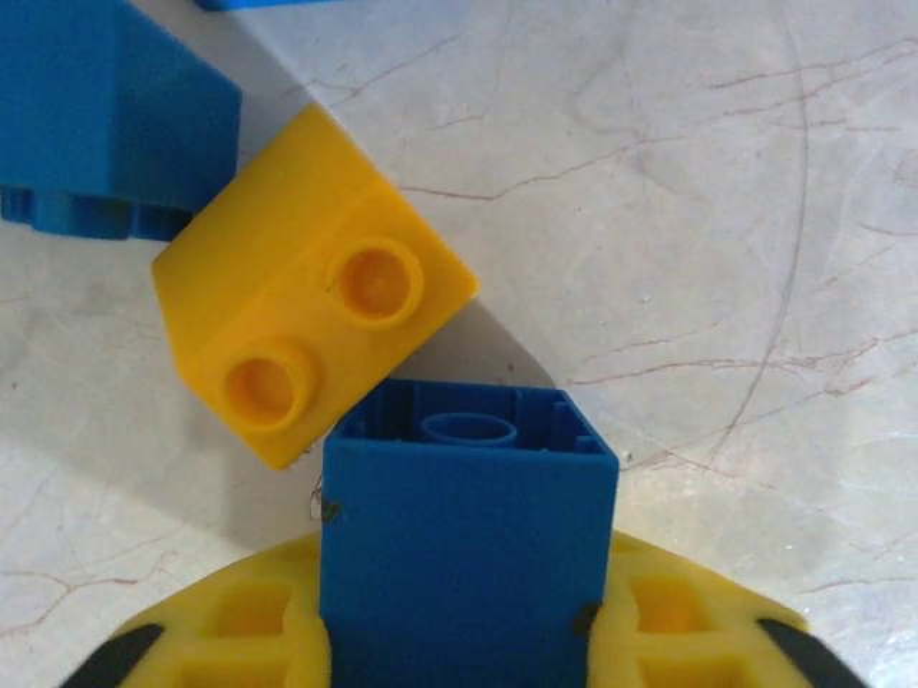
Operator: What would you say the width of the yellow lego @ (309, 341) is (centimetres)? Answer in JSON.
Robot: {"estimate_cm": 3.1}
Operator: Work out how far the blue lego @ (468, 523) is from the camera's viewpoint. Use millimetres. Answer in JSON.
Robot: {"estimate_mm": 57}
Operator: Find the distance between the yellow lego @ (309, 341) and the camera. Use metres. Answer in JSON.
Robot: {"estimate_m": 0.059}
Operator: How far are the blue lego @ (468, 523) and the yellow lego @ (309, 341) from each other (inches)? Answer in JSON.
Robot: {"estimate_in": 1.0}
